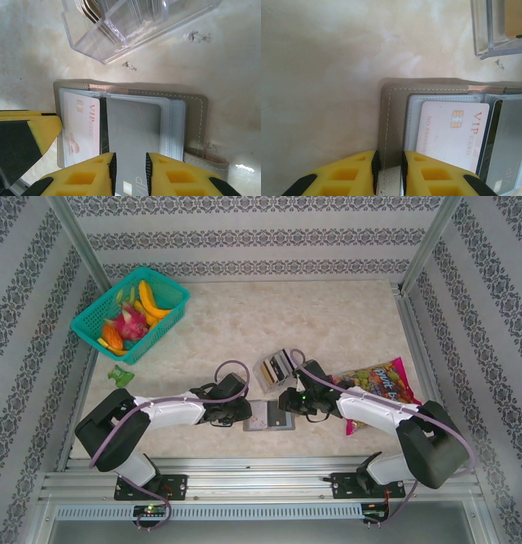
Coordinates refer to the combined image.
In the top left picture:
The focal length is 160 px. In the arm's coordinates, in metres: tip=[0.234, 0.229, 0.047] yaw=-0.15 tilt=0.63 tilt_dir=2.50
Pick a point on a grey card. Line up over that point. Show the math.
Grey card: at (132, 130)
Spot straight below the gripper: (152, 142)
Offset right in the picture ≈ -0.016 m
Offset up in the picture ≈ 0.007 m
Picture right, in the arm's axes = (cos(yaw), sin(yaw)) = (cos(-0.15), sin(-0.15)) = (0.989, -0.149)
Picture up, in the arm's axes = (-sin(yaw), cos(yaw)) = (0.149, 0.989)
Move = offset right * picture right + offset up * picture up = -0.016 * (0.989, -0.149) + 0.007 * (0.149, 0.989) = (-0.015, 0.009) m
Goal = tip + move = (0.234, 0.229) + (-0.015, 0.009) = (0.219, 0.238) m
Length of the move = sqrt((-0.015)^2 + 0.009^2) = 0.017 m
Lined up before moving (within 0.02 m)? 0.017 < 0.02, so yes
